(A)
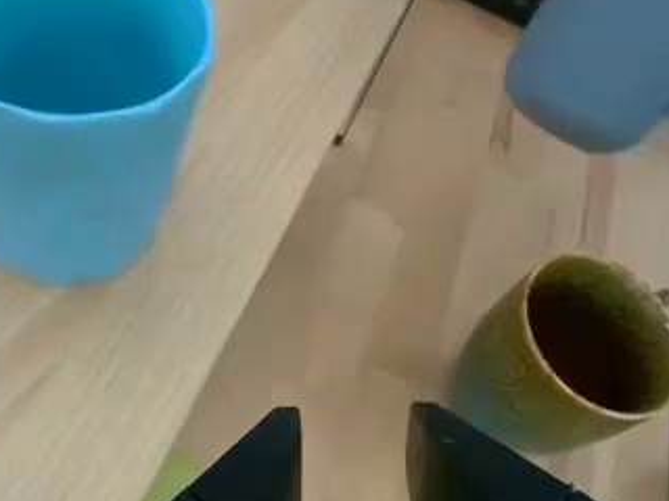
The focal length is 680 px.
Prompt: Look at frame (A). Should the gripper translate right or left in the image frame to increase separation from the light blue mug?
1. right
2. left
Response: 1.

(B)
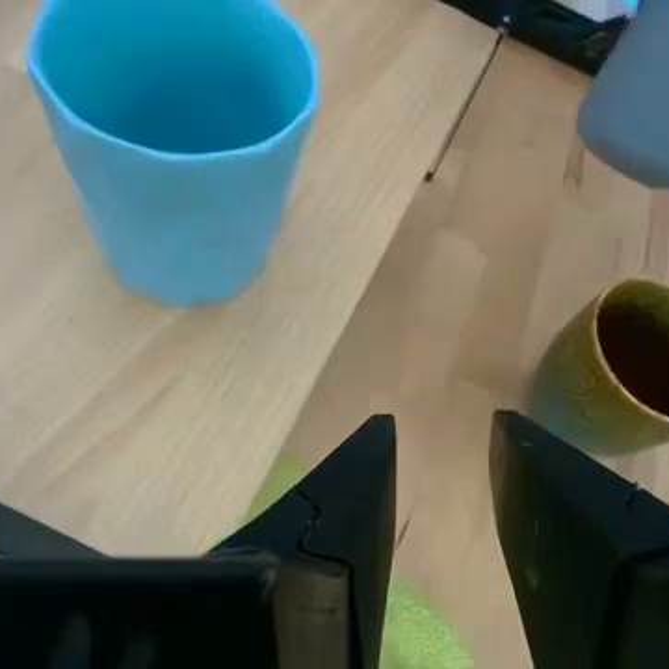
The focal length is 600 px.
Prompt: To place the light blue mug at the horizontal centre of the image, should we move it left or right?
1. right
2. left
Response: 1.

